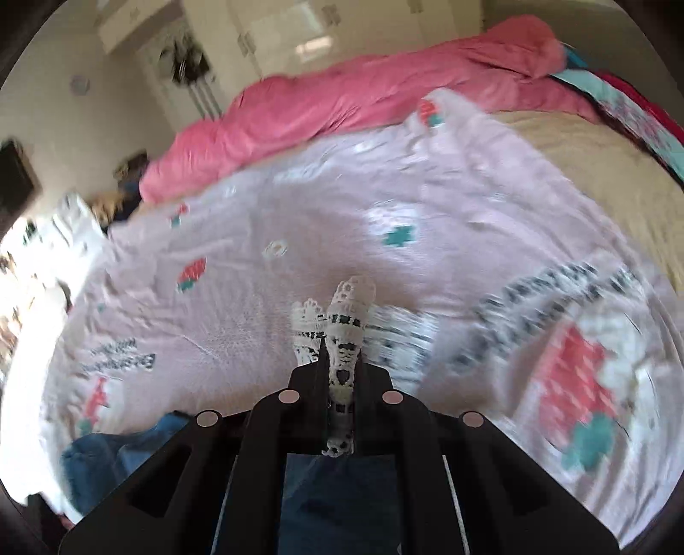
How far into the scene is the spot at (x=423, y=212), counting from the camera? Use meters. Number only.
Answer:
0.286
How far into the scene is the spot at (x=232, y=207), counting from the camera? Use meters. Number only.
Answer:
0.449
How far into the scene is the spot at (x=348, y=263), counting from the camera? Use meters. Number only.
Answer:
0.276
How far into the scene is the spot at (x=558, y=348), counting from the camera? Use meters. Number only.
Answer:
0.136
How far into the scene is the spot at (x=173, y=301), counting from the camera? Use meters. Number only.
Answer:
0.326
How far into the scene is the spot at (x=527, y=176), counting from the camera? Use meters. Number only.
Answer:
0.255
